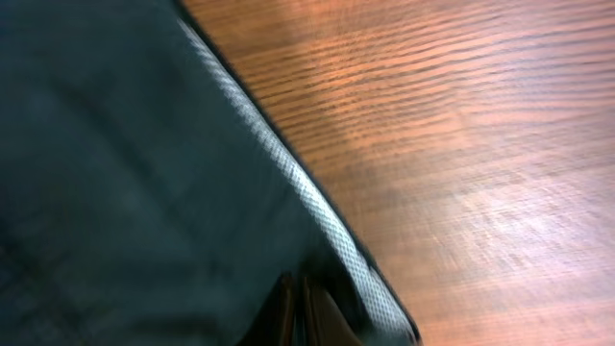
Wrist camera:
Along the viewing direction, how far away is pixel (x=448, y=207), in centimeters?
approx. 13.4 centimeters
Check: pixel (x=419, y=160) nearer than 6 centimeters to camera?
no
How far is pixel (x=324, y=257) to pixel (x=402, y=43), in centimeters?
approx. 9.1 centimeters
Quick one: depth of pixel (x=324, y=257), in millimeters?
approx. 135 millimeters
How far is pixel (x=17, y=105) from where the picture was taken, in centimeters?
approx. 12.0 centimeters
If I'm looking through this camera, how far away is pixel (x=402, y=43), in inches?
approx. 4.5 inches
